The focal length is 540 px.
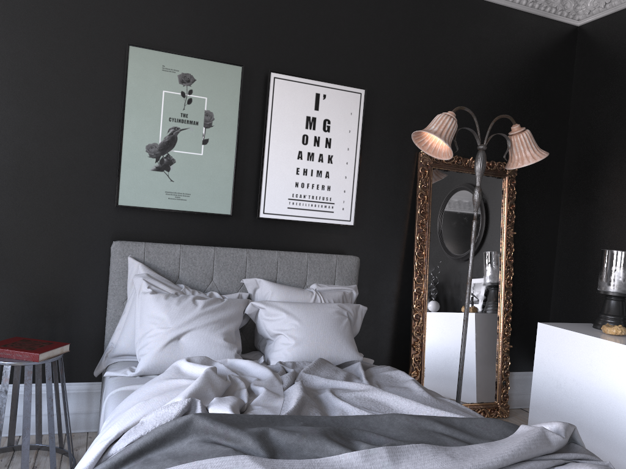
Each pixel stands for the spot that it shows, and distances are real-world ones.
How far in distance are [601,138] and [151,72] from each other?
371cm

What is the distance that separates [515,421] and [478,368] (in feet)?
1.78

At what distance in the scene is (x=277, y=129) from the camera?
13.0 feet

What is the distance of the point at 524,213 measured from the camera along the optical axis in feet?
16.0

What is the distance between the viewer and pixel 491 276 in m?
4.65

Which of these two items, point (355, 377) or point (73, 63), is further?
point (73, 63)

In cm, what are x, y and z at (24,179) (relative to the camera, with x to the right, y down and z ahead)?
(-183, -42, 343)

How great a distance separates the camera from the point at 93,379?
12.0 ft

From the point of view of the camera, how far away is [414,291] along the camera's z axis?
4354mm

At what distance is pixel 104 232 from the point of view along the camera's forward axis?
362 centimetres

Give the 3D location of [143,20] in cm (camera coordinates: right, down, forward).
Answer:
(-113, -151, 363)

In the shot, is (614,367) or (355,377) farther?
(614,367)

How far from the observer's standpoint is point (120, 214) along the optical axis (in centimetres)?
365

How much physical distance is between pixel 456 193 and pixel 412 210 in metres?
0.42

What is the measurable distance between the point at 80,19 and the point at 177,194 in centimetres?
127

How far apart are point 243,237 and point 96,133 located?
3.96 feet

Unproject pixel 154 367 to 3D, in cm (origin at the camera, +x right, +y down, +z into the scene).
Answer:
(-88, 68, 301)

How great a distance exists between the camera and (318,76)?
4093 millimetres

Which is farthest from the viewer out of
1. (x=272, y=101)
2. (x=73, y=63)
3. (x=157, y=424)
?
(x=272, y=101)

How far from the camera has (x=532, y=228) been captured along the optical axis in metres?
4.91

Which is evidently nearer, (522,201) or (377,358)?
(377,358)

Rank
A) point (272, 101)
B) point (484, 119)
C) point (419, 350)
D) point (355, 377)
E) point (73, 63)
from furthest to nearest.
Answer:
point (484, 119) → point (419, 350) → point (272, 101) → point (73, 63) → point (355, 377)

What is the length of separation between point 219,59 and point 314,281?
1.72m
